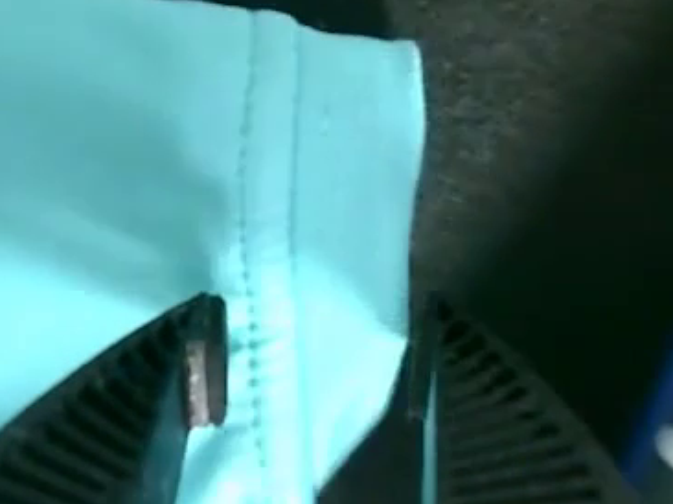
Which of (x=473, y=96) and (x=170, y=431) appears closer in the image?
(x=170, y=431)

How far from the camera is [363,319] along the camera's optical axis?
14.3cm

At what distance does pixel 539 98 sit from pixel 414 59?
0.023 metres

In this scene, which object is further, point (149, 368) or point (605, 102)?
point (605, 102)

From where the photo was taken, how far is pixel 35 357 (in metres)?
0.140

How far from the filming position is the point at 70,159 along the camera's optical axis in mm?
134

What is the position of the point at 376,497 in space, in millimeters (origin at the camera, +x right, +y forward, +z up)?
(7, 165, -46)

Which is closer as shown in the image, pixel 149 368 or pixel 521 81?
pixel 149 368

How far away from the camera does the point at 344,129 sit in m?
0.138

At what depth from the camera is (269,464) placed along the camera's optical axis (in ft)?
0.477

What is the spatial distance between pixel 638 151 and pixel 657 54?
0.017 meters

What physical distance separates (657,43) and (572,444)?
0.081 m

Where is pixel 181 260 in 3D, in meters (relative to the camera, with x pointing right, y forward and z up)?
(-0.026, 0.139, -0.001)

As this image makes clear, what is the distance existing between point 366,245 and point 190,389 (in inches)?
1.55

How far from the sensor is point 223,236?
13.8 cm

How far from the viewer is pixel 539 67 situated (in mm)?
146

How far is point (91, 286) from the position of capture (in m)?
0.138

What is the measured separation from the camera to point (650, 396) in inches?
6.05

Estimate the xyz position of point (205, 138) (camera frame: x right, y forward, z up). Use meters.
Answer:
(-0.022, 0.135, 0.019)

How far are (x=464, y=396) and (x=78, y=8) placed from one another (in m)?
0.083

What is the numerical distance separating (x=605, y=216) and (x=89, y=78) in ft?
0.308
